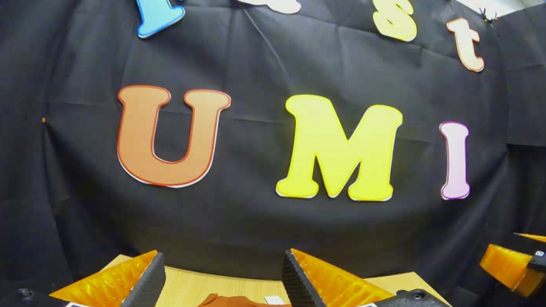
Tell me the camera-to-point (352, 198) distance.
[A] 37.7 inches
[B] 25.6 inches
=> [B]
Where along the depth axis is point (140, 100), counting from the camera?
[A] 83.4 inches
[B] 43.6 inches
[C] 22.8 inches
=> [C]
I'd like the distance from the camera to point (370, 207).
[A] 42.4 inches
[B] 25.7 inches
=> [B]
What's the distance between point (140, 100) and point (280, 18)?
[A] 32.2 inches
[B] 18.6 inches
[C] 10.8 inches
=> [B]
